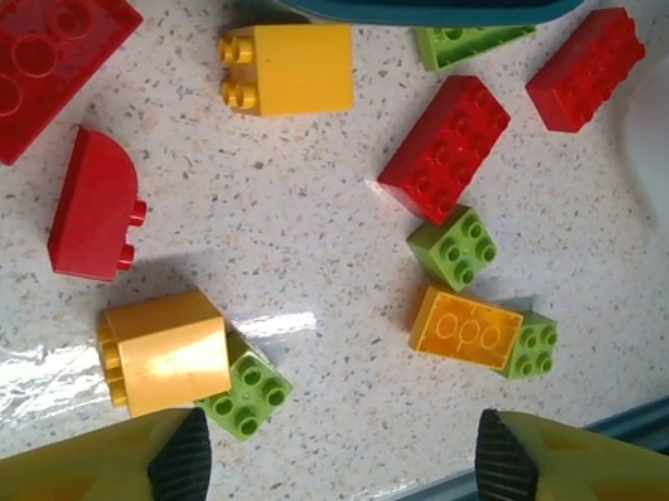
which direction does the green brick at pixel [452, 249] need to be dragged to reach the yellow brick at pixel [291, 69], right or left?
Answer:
left
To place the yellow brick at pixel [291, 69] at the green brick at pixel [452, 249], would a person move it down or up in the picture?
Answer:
down
